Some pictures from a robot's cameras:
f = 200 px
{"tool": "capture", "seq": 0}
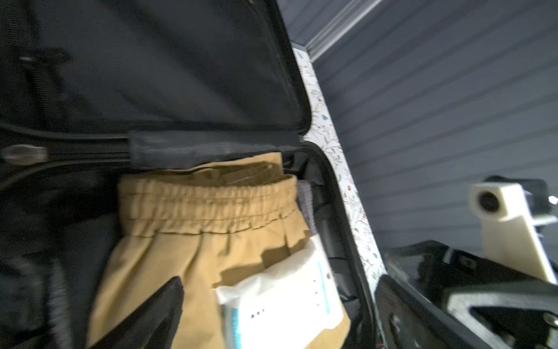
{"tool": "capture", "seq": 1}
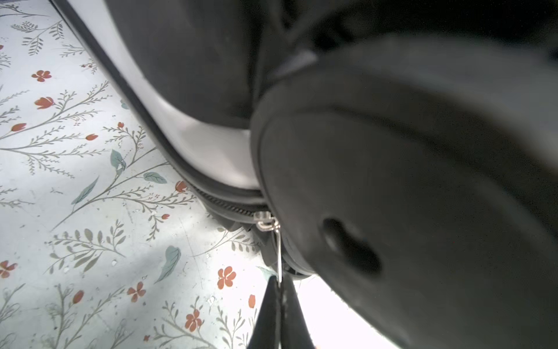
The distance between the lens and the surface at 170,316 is 15 cm.
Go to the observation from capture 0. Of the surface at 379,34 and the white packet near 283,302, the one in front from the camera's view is the white packet near 283,302.
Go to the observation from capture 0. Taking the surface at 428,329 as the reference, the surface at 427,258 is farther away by 17 cm.
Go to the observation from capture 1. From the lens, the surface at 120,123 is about 21 cm away.
